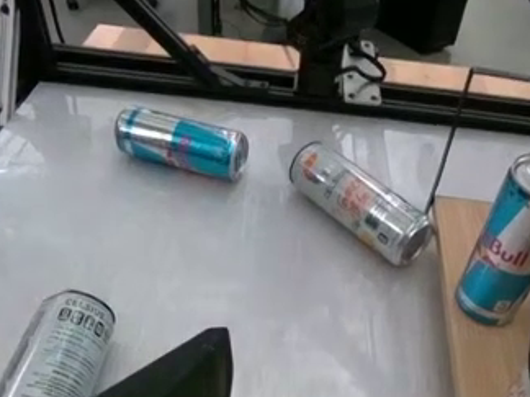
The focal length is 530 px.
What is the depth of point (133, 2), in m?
0.615
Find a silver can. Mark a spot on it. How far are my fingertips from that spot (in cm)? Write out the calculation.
Where the fingertips would meet: at (380, 359), depth ≈ 10.9 cm
Silver can: at (385, 221), depth ≈ 49.6 cm
Ahead = object depth − fingertip depth = 49.6 − 10.9 = 38.7 cm
Right of the fingertips ≈ 4.2 cm
Down from the fingertips ≈ -6.4 cm
Straight-line distance = √(ahead² + right² + down²) = √(38.7² + 4.2² + (-6.4)²) = 39.4 cm
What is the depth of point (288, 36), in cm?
69.3
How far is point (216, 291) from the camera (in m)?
0.477
